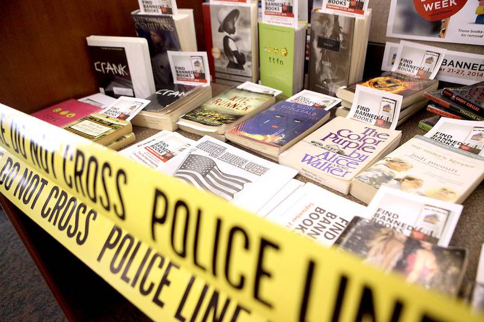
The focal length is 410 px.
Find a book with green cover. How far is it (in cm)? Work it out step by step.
Position in the image: (225, 111)
Edge pixels: (179, 125), (271, 95)
Apparent size = √((271 − 179)² + (125 − 95)²) = 97 px
Actual size ≈ 19.9 cm
Depth = focal length × actual size / apparent size = 410 × 19.9 / 97 = 84.1 cm
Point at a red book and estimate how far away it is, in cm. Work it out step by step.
Position in the image: (66, 112)
Edge pixels: (32, 115), (101, 108)
Apparent size = √((101 − 32)² + (115 − 108)²) = 69 px
Actual size ≈ 14.9 cm
Depth = focal length × actual size / apparent size = 410 × 14.9 / 69 = 88.5 cm
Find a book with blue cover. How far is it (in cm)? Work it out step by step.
Position in the image: (278, 127)
Edge pixels: (227, 138), (328, 112)
Apparent size = √((328 − 227)² + (138 − 112)²) = 104 px
Actual size ≈ 19.5 cm
Depth = focal length × actual size / apparent size = 410 × 19.5 / 104 = 76.9 cm
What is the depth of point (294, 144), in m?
0.73
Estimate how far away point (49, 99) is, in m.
0.90
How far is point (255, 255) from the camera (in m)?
0.42
